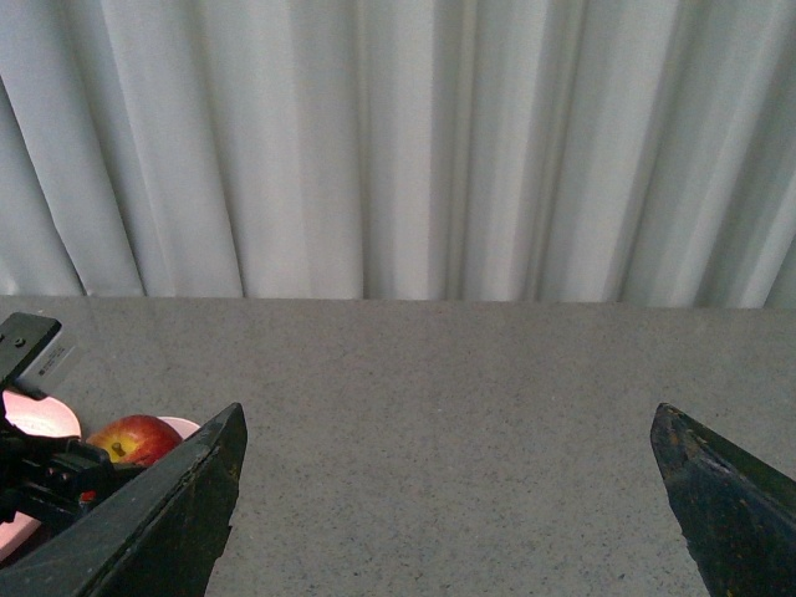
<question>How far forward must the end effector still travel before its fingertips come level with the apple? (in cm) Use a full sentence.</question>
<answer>Looking down the gripper's axis, the fingertips are behind the apple by 16.5 centimetres.</answer>
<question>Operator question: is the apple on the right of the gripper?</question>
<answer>no</answer>
